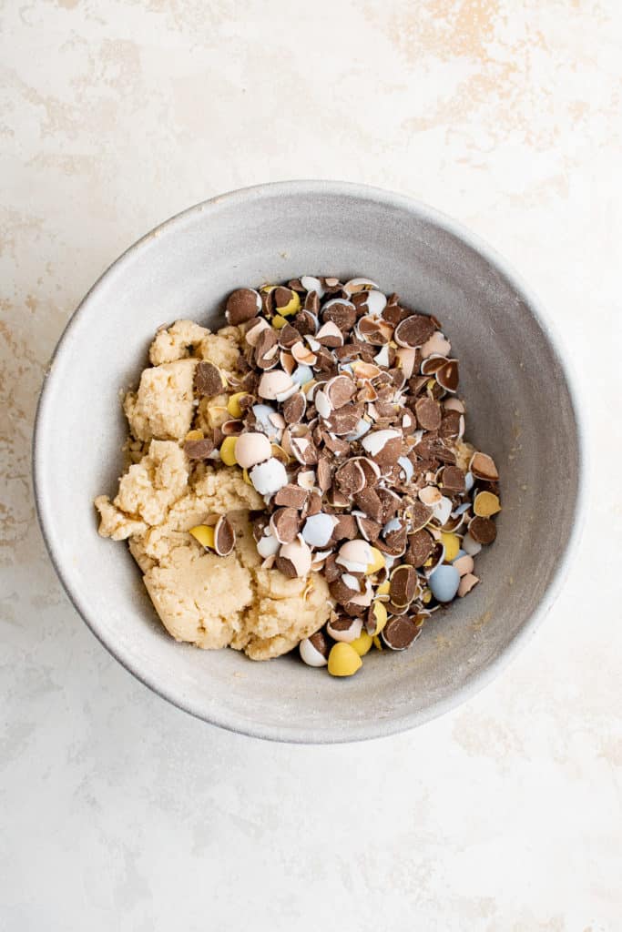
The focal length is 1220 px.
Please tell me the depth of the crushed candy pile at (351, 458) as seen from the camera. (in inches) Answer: About 21.4 inches.
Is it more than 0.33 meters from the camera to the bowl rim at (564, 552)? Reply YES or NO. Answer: YES.
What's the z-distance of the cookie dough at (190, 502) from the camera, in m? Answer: About 0.540 meters.
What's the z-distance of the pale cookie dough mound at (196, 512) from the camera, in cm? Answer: About 54.2 centimeters.
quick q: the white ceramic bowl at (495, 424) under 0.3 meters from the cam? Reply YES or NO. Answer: NO.
